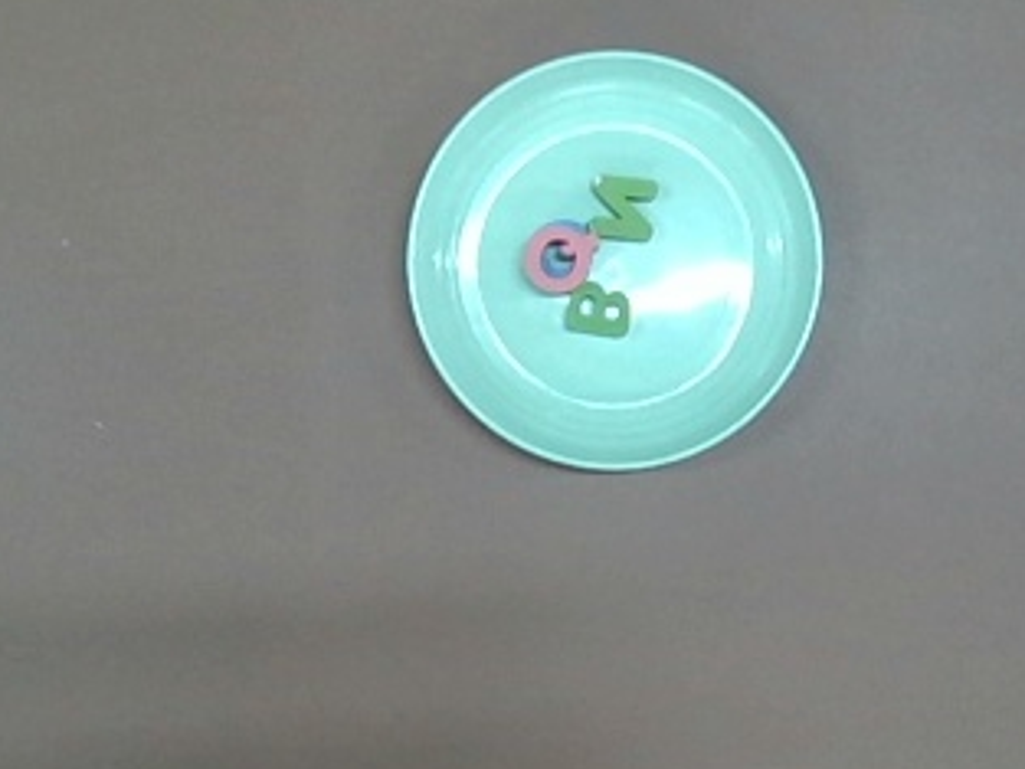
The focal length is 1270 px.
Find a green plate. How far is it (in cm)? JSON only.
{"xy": [610, 263], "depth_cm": 62.2}
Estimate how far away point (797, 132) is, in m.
0.624
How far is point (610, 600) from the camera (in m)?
0.640
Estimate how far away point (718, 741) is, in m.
0.645
